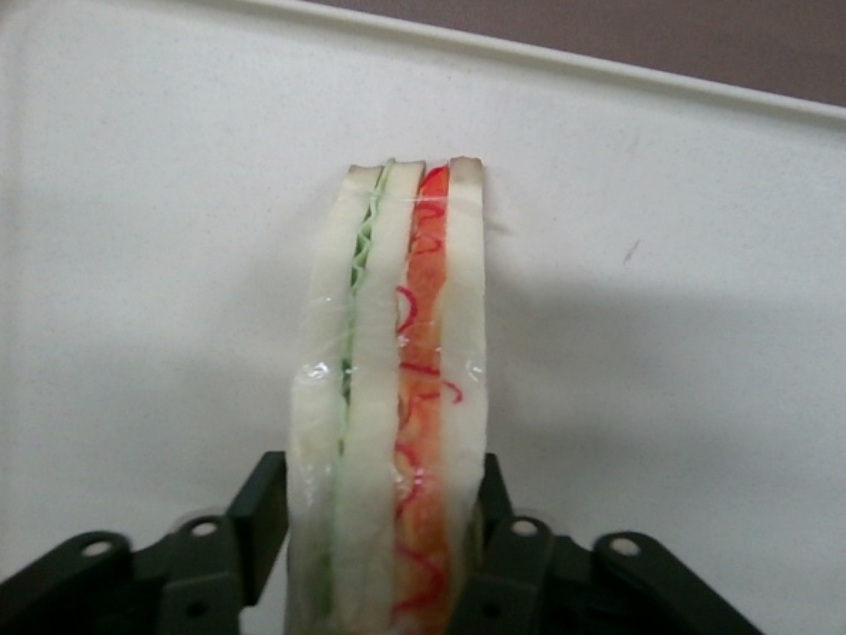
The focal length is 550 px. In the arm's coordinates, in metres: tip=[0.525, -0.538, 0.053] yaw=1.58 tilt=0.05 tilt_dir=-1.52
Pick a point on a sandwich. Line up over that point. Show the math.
Sandwich: at (392, 365)
Going straight down, the gripper lands at: (383, 477)
Error right in the image ≈ 0.004 m
Error up in the image ≈ 0.039 m
Image right, in the arm's axes = (cos(yaw), sin(yaw)) = (cos(1.58), sin(1.58)) = (-0.009, 1.000)
Image up, in the arm's axes = (-sin(yaw), cos(yaw)) = (-1.000, -0.009)
Move = error right × image right + error up × image up = 0.004 × (-0.009, 1.000) + 0.039 × (-1.000, -0.009) = (-0.039, 0.004) m
New position = tip + move = (0.525, -0.538) + (-0.039, 0.004) = (0.486, -0.534) m
Distance to move = √((-0.039)² + 0.004²) = 0.039 m
Lined up before the move (within 0.02 m)? 0.039 ≥ 0.02, so no
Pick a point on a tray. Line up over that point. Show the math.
Tray: at (136, 237)
Going straight down, the gripper lands at: (383, 477)
Error right in the image ≈ -0.095 m
Error up in the image ≈ 0.069 m
Image right, in the arm's axes = (cos(yaw), sin(yaw)) = (cos(1.58), sin(1.58)) = (-0.009, 1.000)
Image up, in the arm's axes = (-sin(yaw), cos(yaw)) = (-1.000, -0.009)
Move = error right × image right + error up × image up = -0.095 × (-0.009, 1.000) + 0.069 × (-1.000, -0.009) = (-0.068, -0.096) m
New position = tip + move = (0.525, -0.538) + (-0.068, -0.096) = (0.457, -0.634) m
Distance to move = √((-0.068)² + (-0.096)²) = 0.118 m
Lined up before the move (within 0.02 m)? 0.118 ≥ 0.02, so no
